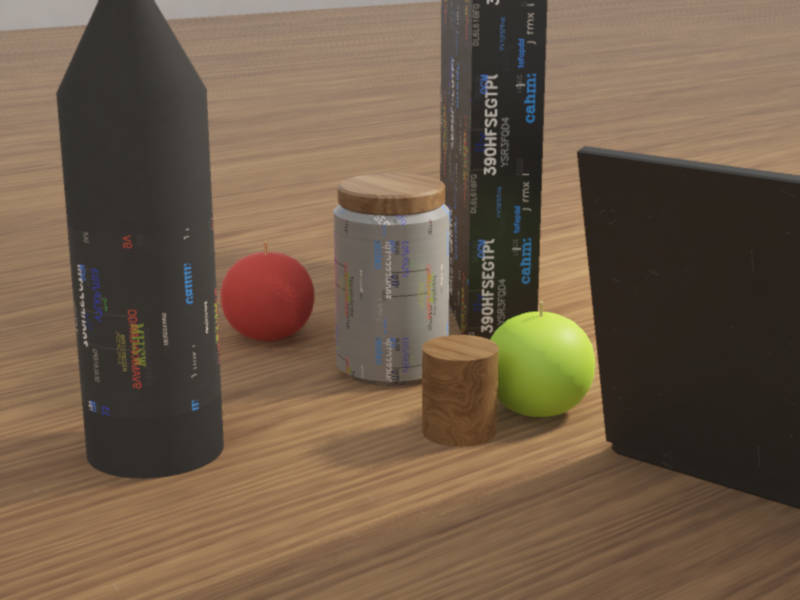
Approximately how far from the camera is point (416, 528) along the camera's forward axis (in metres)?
0.73

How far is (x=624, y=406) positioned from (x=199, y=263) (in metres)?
0.28

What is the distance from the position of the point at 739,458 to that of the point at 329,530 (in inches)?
9.69

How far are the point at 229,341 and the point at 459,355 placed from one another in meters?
0.27

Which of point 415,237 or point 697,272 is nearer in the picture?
point 697,272

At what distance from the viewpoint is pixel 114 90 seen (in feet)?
2.38

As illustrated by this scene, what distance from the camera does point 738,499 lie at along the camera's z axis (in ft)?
2.51

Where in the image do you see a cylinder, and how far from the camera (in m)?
(459, 390), 0.826 m

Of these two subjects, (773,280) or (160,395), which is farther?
(160,395)

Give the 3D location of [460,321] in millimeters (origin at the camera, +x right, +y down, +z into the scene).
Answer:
(50, 18, 1057)

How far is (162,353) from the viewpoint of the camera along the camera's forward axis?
2.533 ft

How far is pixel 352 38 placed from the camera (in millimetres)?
3206

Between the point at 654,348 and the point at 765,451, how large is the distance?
0.09 metres

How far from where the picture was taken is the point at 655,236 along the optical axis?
0.72 meters

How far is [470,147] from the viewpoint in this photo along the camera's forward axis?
38.19 inches

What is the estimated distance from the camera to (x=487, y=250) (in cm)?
99.6

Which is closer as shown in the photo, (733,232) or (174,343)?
(733,232)

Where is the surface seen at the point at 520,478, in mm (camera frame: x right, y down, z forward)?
(74, 110, 792)
